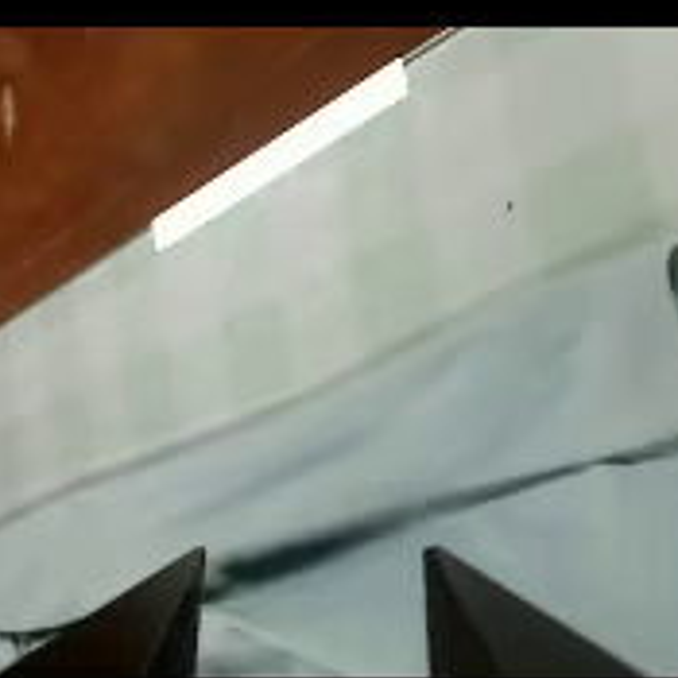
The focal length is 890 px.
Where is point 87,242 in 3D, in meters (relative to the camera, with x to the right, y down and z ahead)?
(-0.134, -0.052, 0.474)

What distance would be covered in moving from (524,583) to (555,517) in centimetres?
2.5

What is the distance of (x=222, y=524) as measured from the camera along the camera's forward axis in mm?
388

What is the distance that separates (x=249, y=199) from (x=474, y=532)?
175mm

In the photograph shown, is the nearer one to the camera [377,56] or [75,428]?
[377,56]

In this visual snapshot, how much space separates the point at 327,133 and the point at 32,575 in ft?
1.031

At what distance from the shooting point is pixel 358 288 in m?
0.337

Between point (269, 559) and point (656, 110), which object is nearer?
point (656, 110)

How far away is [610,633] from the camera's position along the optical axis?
0.262 meters

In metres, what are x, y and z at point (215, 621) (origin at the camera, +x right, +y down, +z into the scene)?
(-0.055, 0.126, 0.387)

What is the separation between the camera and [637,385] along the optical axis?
26.1 centimetres

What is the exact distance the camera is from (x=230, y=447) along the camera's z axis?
38.7 centimetres

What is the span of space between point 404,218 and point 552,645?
0.205 m

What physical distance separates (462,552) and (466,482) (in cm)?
2.4

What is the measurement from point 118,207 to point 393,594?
0.813 feet

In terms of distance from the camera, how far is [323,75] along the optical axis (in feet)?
1.175

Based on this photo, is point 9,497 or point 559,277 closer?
point 559,277

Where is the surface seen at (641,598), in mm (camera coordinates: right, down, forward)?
(88, 75, 257)

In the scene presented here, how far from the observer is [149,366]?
1.415 feet

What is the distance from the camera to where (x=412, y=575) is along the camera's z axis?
0.314 metres

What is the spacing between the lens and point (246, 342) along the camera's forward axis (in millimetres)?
382

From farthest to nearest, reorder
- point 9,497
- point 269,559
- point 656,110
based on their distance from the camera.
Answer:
1. point 9,497
2. point 269,559
3. point 656,110

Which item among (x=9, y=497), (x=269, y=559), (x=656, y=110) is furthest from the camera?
(x=9, y=497)
